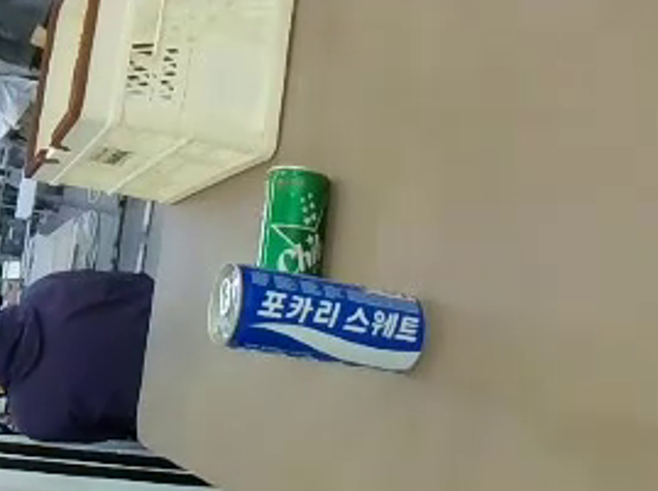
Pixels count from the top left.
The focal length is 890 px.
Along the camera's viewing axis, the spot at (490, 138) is 540mm out.
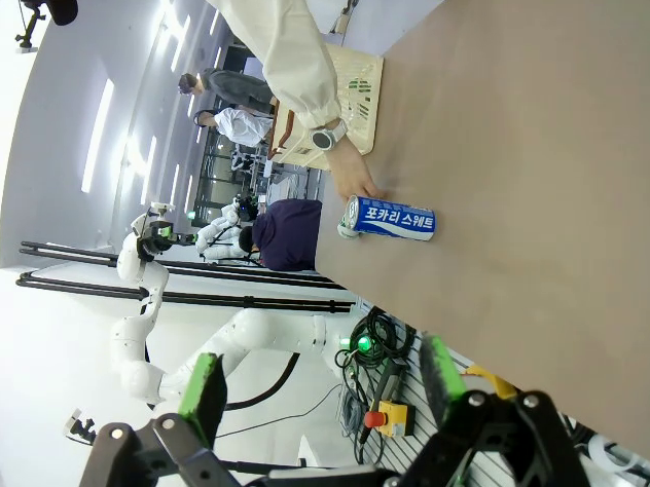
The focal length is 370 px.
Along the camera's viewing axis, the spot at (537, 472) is 72mm out.
